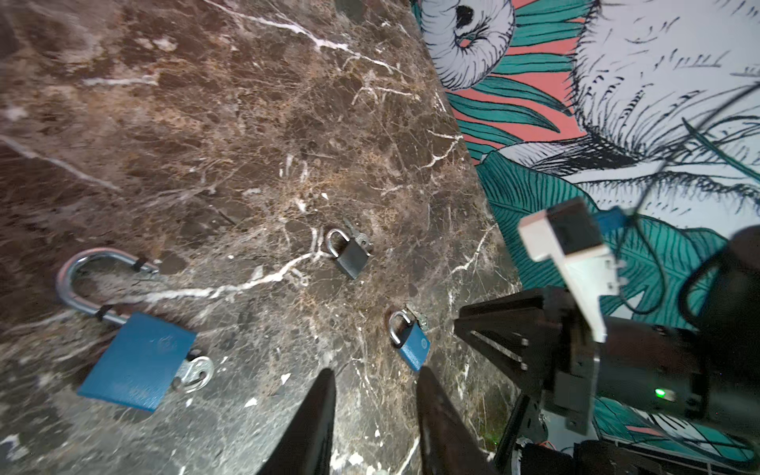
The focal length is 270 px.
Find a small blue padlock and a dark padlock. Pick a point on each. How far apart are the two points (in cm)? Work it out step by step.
Small blue padlock: pixel (413, 343), depth ≈ 29.8 cm
Dark padlock: pixel (352, 259), depth ≈ 27.5 cm
Difference across the image ≈ 11.2 cm
Depth difference = 29.8 - 27.5 = 2.3 cm
Distance = √(difference across the image² + depth difference²) = √(11.2² + 2.3²) = 11.4 cm
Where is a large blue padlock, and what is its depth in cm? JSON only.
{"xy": [143, 363], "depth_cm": 15.8}
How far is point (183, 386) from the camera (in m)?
0.179
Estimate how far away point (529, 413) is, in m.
0.417
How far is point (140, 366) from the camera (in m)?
0.158
